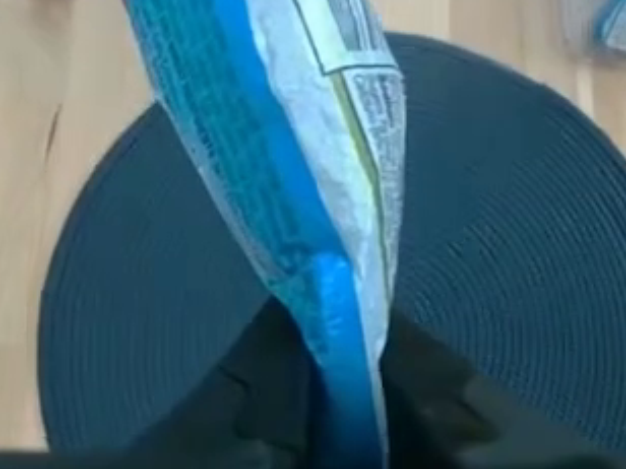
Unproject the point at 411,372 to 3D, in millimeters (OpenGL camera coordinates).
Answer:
(10, -14, -71)

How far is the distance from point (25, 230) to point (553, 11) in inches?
14.18

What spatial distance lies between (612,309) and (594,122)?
11.6cm

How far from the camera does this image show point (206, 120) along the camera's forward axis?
94 mm

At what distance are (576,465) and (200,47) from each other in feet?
0.245

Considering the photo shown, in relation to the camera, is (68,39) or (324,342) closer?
(324,342)

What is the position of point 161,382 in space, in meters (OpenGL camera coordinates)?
(-0.086, -0.083, -0.365)

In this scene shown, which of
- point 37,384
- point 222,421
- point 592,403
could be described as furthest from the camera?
point 592,403

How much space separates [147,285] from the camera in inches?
14.56

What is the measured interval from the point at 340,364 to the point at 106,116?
0.333 m

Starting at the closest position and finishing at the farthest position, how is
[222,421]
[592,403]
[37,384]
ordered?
[222,421] < [37,384] < [592,403]

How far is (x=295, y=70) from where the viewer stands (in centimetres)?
8.8

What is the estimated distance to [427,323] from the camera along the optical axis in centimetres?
39.5

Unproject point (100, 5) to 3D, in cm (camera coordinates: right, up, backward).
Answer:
(-13.2, 14.2, -38.7)

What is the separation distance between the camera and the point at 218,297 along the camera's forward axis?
0.376 m

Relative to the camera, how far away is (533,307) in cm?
40.6

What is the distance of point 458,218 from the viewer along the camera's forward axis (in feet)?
1.333

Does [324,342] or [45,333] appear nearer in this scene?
[324,342]

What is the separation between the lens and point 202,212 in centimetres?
38.0

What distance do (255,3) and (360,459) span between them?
0.060 m

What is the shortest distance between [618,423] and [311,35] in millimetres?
390

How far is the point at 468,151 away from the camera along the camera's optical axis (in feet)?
1.350

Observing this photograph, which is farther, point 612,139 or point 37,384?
point 612,139
